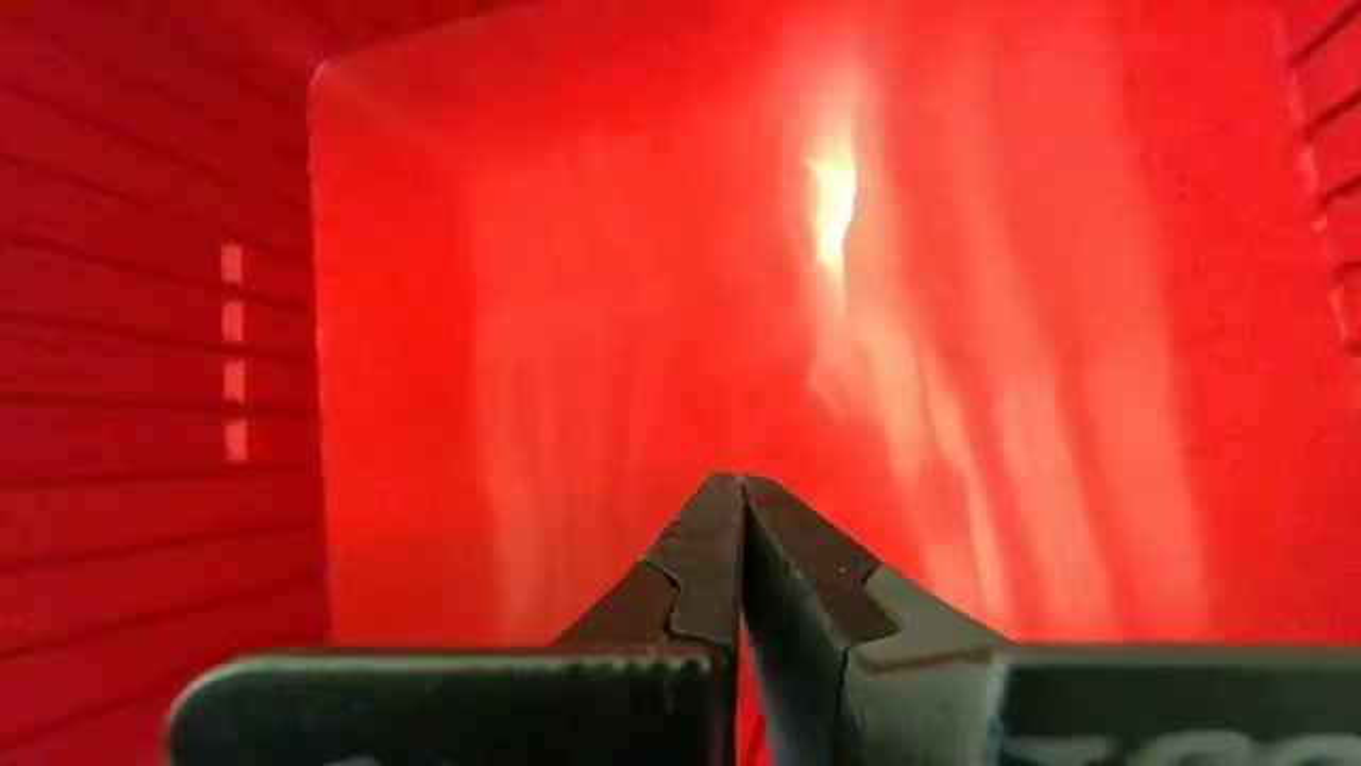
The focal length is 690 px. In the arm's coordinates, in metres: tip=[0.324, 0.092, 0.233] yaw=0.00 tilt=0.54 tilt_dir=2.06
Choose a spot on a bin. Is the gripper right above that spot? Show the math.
Bin: pixel (904, 254)
Where the gripper would land: (826, 489)
Gap right in the image ≈ 0.030 m
Gap up in the image ≈ 0.084 m
Image right, in the arm's axes = (cos(yaw), sin(yaw)) = (cos(0.00), sin(0.00)) = (1.000, 0.000)
Image up, in the arm's axes = (-sin(yaw), cos(yaw)) = (0.000, 1.000)
Move = gap right · image right + gap up · image up = 0.030 · (1.000, 0.000) + 0.084 · (0.000, 1.000) = (0.030, 0.084) m
Goal = tip + move = (0.324, 0.092) + (0.030, 0.084) = (0.354, 0.176) m
Distance to move = √(0.030² + 0.084²) = 0.089 m
Lined up (within 0.02 m)? 0.089 ≥ 0.02, so no
